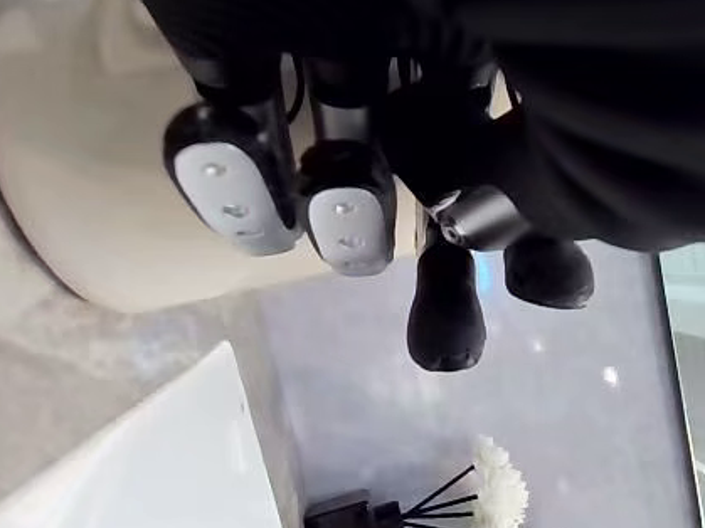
How far off is the point at 196,305 from the cream round pot near 76,121 (cm)? A rough figure will do.
14 cm.
Estimate the distance between the camera and the cream round pot near 76,121. Give it in cm. A rough figure will do.
13 cm.
whether the point at 78,116 is farther from the viewer than the point at 512,165
Reply YES or NO.
YES.
